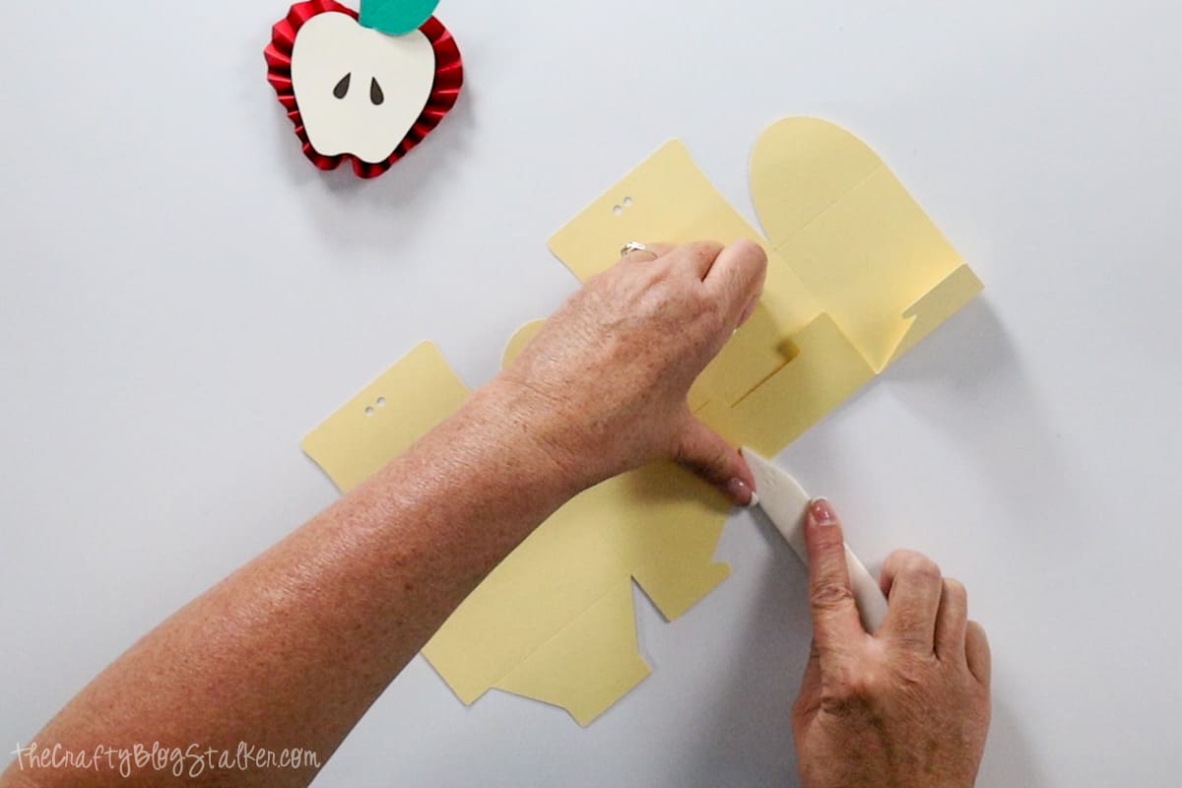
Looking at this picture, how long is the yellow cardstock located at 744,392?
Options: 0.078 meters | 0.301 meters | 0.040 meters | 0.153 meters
0.301 meters
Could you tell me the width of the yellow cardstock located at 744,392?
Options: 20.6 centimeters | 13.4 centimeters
13.4 centimeters
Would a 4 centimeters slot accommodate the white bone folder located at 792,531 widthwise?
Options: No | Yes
Yes
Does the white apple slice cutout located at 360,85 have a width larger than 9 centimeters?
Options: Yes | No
No
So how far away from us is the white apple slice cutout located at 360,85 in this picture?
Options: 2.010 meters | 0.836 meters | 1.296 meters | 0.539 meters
0.539 meters
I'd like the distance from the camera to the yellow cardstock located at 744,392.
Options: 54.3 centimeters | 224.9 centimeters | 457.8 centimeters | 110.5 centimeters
54.3 centimeters
